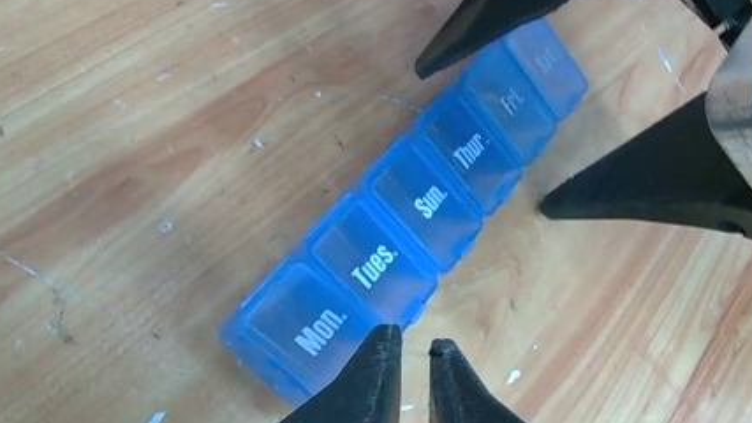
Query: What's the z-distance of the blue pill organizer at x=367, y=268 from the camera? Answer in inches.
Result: 7.7 inches
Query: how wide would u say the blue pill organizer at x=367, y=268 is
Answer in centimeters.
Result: 3.9 centimeters
